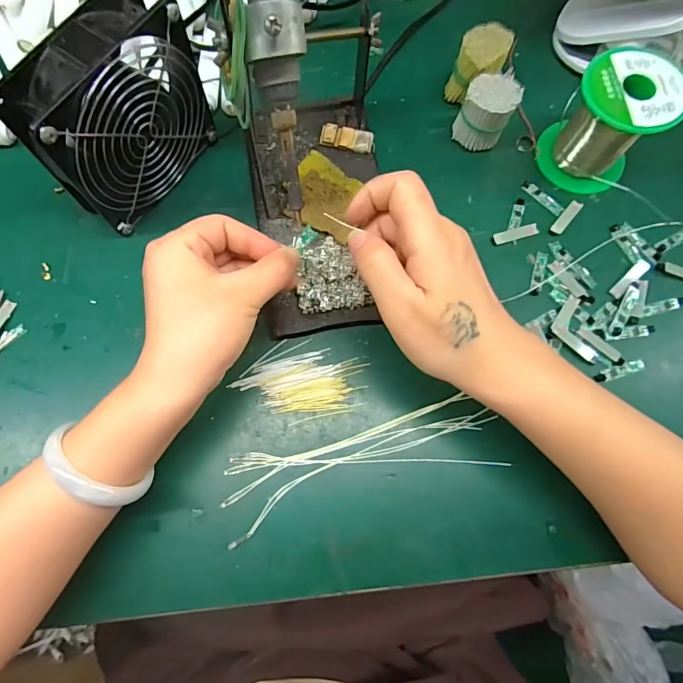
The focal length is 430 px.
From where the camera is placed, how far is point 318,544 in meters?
0.283

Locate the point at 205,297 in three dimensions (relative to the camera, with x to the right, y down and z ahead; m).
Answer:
(-0.073, -0.023, 0.224)

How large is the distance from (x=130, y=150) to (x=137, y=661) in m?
0.446

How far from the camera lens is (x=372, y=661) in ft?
1.285

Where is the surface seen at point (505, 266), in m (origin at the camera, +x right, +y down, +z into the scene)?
(0.123, -0.057, 0.345)

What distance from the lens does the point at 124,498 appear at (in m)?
0.230

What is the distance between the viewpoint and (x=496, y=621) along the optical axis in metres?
0.448

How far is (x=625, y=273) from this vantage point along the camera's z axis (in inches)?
13.60

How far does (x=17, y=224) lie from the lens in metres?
0.333

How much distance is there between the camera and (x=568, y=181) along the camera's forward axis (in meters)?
0.367

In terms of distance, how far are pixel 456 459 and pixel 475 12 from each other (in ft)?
1.295

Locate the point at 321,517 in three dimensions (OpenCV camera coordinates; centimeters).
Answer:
(-1.4, 11.6, 28.8)

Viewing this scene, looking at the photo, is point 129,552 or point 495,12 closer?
point 129,552

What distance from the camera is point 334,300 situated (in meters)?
0.317

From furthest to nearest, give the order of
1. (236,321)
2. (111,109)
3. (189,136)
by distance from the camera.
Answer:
(189,136) > (111,109) > (236,321)

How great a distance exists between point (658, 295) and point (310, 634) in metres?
0.398

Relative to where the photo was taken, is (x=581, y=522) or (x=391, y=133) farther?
(x=391, y=133)

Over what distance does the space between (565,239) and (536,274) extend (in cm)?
3.6

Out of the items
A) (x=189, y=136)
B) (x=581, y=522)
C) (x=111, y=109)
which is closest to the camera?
(x=111, y=109)

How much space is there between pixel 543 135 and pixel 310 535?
0.360 meters

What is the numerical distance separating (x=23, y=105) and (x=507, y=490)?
1.262 ft

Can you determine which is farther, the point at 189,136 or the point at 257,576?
the point at 189,136

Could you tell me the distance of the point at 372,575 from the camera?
0.916 feet
